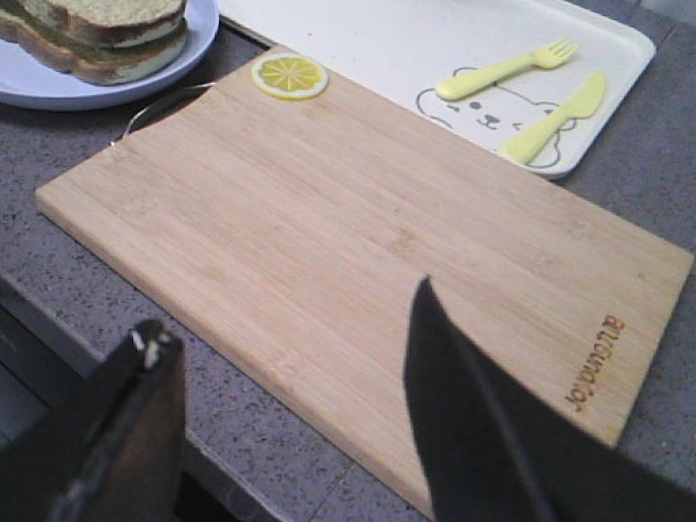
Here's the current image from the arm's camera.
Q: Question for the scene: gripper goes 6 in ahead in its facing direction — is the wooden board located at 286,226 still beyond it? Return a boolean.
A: true
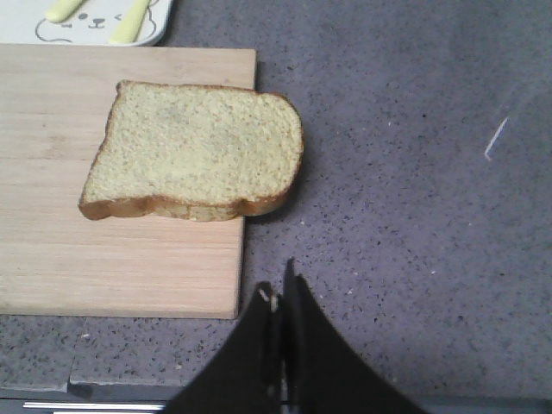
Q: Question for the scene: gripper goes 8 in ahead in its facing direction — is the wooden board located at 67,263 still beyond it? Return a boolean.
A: false
